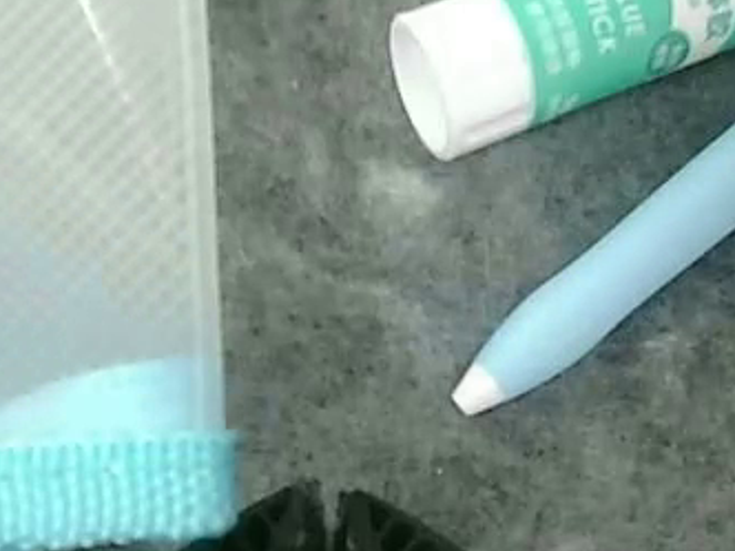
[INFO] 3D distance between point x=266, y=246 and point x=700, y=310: 6 cm
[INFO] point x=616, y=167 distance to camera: 15 cm
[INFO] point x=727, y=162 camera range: 15 cm
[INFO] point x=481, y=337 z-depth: 14 cm
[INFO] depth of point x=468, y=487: 14 cm
